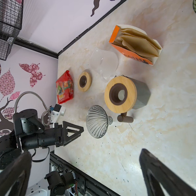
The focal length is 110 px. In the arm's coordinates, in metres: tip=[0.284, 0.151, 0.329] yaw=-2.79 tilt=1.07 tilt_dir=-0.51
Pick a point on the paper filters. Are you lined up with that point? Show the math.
Paper filters: at (136, 42)
Spot straight below the gripper: (175, 133)
Gap right in the image ≈ -0.036 m
Gap up in the image ≈ 0.253 m
Image right, in the arm's axes = (cos(yaw), sin(yaw)) = (cos(-2.79), sin(-2.79)) = (-0.939, -0.344)
Image up, in the arm's axes = (-sin(yaw), cos(yaw)) = (0.344, -0.939)
Move = gap right * image right + gap up * image up = -0.036 * (-0.939, -0.344) + 0.253 * (0.344, -0.939) = (0.121, -0.225) m
New position = tip + move = (0.284, 0.151) + (0.121, -0.225) = (0.405, -0.074) m
Length of the move = sqrt(0.121^2 + (-0.225)^2) = 0.255 m
Lined up (within 0.02 m)? 0.255 >= 0.02, so no
